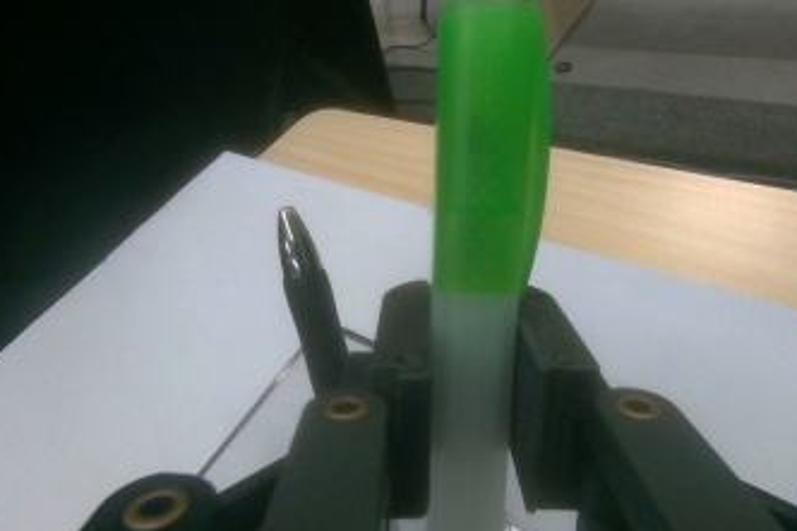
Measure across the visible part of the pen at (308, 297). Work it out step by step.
Real size ~ 1.1 cm
Edges: (288, 304), (332, 291)
Size in the image = sqrt((332 - 288)**2 + (304 - 291)**2) = 46 px
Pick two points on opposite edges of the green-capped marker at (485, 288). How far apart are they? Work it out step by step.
Real size ~ 1.4 cm
Edges: (432, 287), (524, 289)
Size in the image = sqrt((524 - 432)**2 + (289 - 287)**2) = 92 px
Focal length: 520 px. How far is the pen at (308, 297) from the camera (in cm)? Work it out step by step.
Depth = focal length * real size / size in the image = 520 * 1.1 / 46 = 12.4 cm
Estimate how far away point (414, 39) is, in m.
1.889
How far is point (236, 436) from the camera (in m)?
0.245
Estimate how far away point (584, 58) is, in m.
1.587
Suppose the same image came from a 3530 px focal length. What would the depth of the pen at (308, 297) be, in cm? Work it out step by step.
Depth = focal length * real size / size in the image = 3530 * 1.1 / 46 = 84.4 cm
